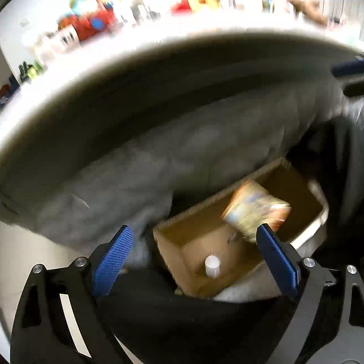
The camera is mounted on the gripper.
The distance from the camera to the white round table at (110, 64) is 7.2 cm.
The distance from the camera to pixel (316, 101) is 20.2 cm.
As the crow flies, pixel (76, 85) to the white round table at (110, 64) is 2.2 cm.
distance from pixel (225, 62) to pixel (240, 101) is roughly 5.0 cm
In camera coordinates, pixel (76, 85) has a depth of 7.0 cm.
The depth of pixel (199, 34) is 7.5 cm.
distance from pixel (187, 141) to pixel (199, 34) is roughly 9.5 cm
